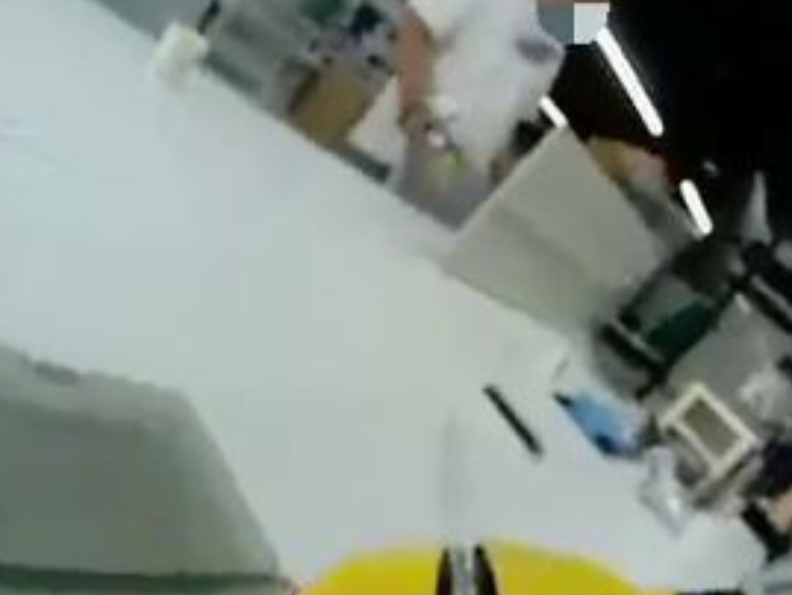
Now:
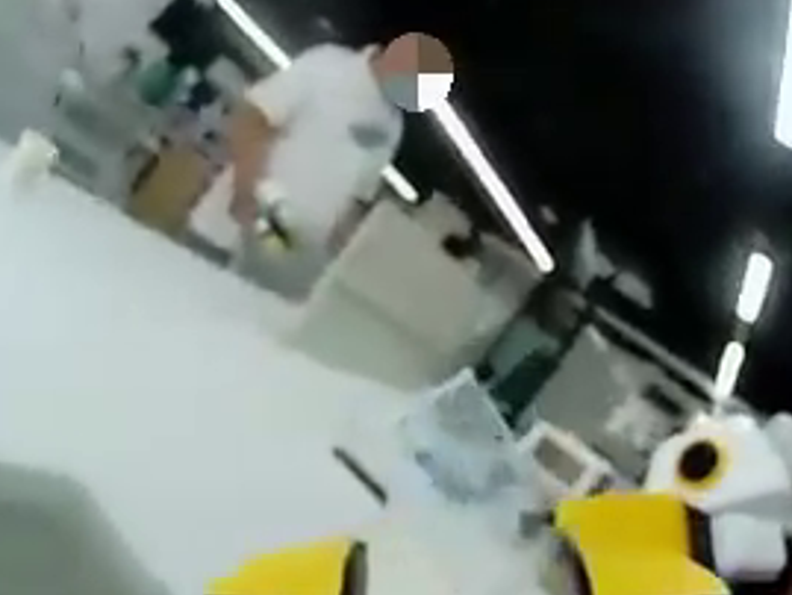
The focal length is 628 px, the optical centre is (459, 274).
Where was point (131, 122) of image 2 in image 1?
[291, 37]
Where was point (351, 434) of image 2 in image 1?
[506, 374]
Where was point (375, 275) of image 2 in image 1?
[545, 204]
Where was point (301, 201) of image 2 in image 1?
[467, 120]
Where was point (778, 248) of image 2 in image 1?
out of view
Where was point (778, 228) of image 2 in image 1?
out of view
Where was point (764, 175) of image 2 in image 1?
out of view
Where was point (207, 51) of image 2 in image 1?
out of view
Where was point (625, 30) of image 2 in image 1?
out of view
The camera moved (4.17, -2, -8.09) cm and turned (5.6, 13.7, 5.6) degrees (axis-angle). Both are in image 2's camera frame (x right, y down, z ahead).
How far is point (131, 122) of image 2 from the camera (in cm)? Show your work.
In image 1: (291, 37)
Lens distortion: too large to triangulate
Depth ≈ 264.7 cm
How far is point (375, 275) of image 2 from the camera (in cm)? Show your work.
In image 1: (545, 204)
Lens distortion: small
With the camera's turn undone = (545, 204) rotated by (-5.6, -13.7, -5.6) degrees = (390, 265)
Shift in x = 390 - 375 = 15 px
Pixels from centre = 390 - 459 = -69 px
Depth = (focal length * move right - pixels from centre * move ahead) / shift = (628 * 4.17 - (-69) * (-8.09)) / 15 = (2618.76 - 558.21) / 15 = 2060.55 / 15 = 137.4 cm
